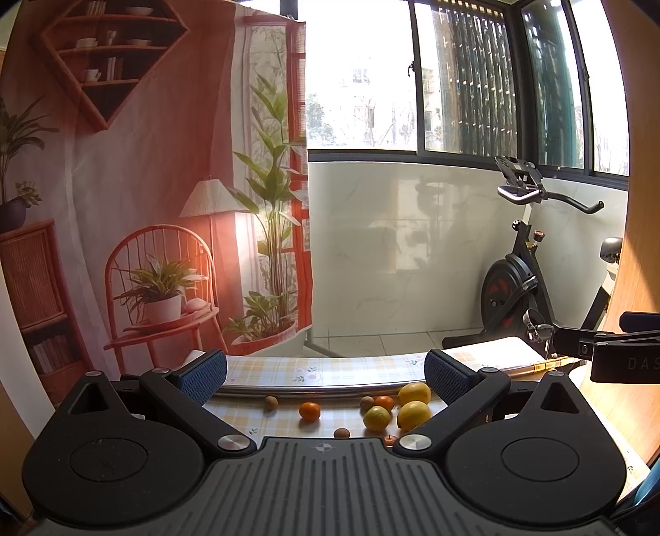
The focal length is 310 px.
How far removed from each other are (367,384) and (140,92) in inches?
41.12

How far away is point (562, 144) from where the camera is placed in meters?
1.23

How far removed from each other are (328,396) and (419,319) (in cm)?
132.2

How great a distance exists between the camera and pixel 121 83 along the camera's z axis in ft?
2.14

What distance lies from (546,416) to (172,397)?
104 millimetres

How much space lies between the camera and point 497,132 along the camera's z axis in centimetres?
161.3

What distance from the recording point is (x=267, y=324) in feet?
4.30

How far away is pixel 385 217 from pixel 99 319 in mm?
1380

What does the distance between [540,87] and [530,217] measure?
107.7 cm

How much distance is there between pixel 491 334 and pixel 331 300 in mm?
905

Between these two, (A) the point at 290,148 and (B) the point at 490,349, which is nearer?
(B) the point at 490,349

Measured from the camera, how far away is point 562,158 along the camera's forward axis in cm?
125.6

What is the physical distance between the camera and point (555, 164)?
4.504 feet

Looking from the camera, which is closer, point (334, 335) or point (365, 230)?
point (365, 230)

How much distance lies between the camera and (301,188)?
131.0 centimetres

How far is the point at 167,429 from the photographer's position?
61 millimetres

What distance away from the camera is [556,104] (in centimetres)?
120.2

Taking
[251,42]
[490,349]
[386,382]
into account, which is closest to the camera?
[386,382]

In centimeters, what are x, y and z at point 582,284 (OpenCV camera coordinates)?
(120.9, 2.5, 107.4)

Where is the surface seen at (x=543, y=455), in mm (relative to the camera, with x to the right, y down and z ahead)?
(48, 39, 46)

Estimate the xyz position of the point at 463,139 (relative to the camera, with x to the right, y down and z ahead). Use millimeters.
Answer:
(847, -853, 1617)

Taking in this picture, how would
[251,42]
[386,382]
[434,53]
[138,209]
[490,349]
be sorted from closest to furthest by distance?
1. [386,382]
2. [490,349]
3. [138,209]
4. [251,42]
5. [434,53]

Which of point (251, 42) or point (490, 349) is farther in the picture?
point (251, 42)
